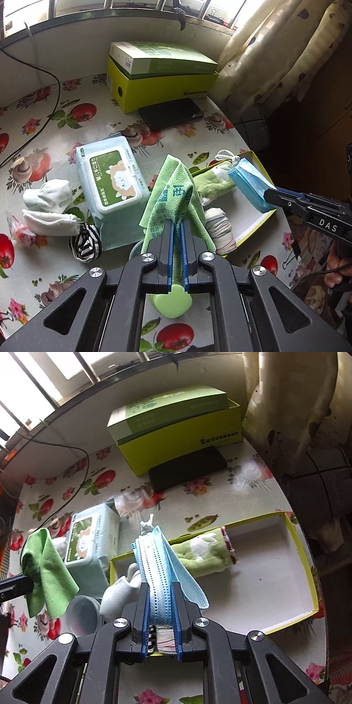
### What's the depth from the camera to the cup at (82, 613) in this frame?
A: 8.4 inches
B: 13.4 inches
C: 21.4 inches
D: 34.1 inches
A

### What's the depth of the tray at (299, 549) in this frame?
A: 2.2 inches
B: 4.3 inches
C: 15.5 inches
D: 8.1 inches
D

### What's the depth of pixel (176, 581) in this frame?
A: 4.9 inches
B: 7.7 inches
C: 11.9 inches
A

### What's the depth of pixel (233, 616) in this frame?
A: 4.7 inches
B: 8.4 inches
B

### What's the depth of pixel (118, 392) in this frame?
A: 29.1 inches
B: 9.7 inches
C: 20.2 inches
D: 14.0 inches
D

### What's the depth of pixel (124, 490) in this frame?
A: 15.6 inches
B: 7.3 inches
A

